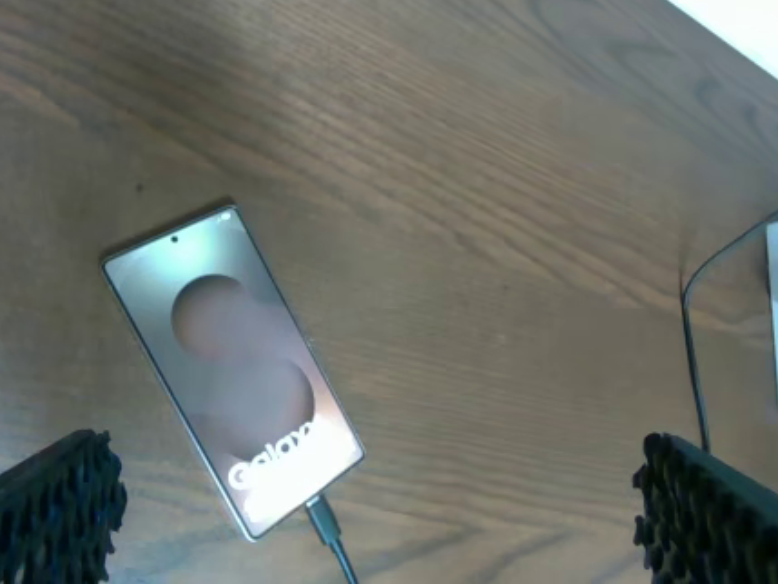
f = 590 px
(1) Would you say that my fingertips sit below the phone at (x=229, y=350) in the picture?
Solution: yes
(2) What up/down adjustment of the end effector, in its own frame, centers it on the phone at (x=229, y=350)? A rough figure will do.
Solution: down by 4 inches
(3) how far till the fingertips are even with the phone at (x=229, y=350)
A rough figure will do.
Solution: about 7 inches
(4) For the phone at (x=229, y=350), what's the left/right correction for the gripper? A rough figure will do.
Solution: left by 3 inches
